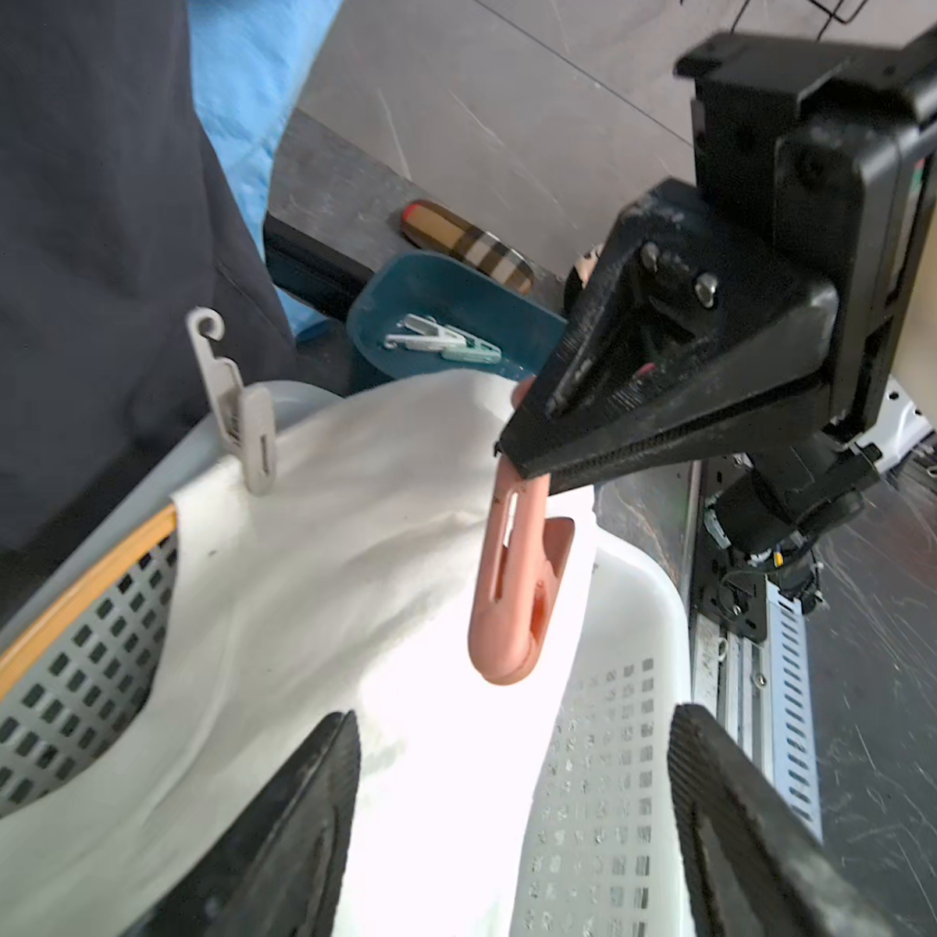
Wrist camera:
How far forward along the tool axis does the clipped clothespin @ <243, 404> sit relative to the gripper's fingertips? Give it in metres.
Close to 0.124 m.
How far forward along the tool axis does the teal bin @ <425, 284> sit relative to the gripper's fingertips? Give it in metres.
Close to 0.430 m.
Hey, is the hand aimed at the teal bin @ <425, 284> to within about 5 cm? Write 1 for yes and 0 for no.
0
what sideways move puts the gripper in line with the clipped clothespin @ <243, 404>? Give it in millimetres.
Just about 104 mm to the left.
